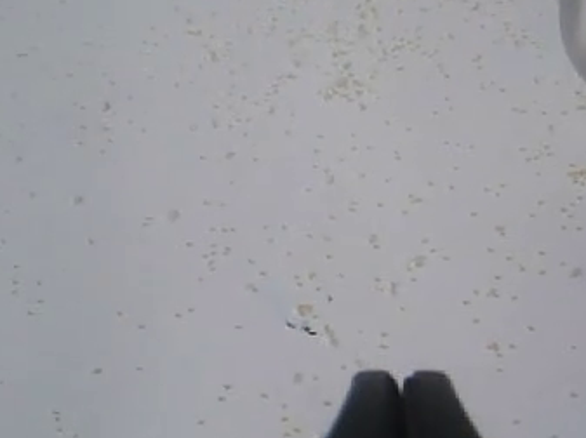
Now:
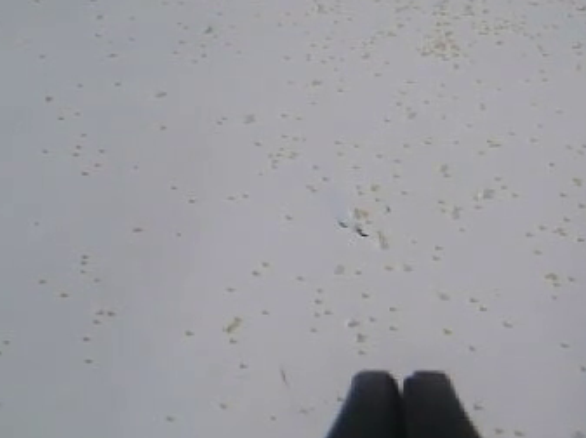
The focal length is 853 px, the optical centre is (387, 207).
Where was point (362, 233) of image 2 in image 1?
[310, 331]
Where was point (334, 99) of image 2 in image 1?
[252, 173]
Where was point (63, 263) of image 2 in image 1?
[36, 424]
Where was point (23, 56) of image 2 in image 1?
out of view
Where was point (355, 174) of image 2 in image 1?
[290, 262]
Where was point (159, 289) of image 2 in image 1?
[134, 435]
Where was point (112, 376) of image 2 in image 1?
out of view
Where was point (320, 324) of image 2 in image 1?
out of view
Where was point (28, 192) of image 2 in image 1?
out of view
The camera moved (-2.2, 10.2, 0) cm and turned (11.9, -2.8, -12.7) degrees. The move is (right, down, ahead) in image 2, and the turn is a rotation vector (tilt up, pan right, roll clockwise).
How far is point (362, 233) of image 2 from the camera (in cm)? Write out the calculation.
Match in image 1: (310, 331)
Lens distortion: small
With the camera's turn undone = (310, 331) rotated by (-11.9, 2.8, 12.7) degrees = (302, 501)
Disparity in y = 501 − 233 = 268 px
Pixels from centre = 501 − 207 = 294 px
Depth = (focal length × move down − pixels from centre × move ahead) ÷ disparity = (853 × 10.2 − 294 × 0) ÷ 268 = (8700.6 − 0) ÷ 268 = 8700.6 ÷ 268 = 32.5 cm
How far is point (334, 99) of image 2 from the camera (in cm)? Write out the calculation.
Match in image 1: (252, 173)
Lens distortion: small
With the camera's turn undone = (252, 173) rotated by (-11.9, 2.8, 12.7) degrees = (284, 325)
Disparity in y = 325 − 99 = 226 px
Pixels from centre = 325 − 207 = 118 px
Depth = (focal length × move down − pixels from centre × move ahead) ÷ disparity = (853 × 10.2 − 118 × 0) ÷ 226 = (8700.6 − 0) ÷ 226 = 8700.6 ÷ 226 = 38.5 cm
